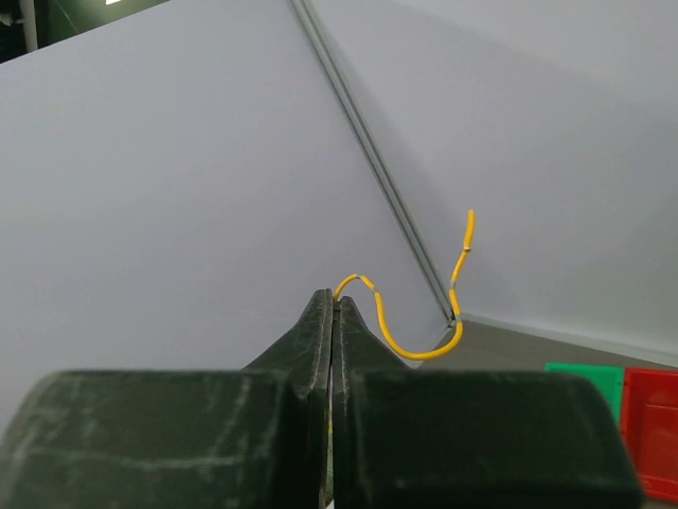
Looking through the camera, the spot at pixel (298, 27) is about 34.2 inches away.
Measured from the camera, the spot at pixel (514, 132) is 27.6 inches away.
The vector from the spot at pixel (38, 215) to the spot at pixel (323, 145) has a length of 21.3 inches.
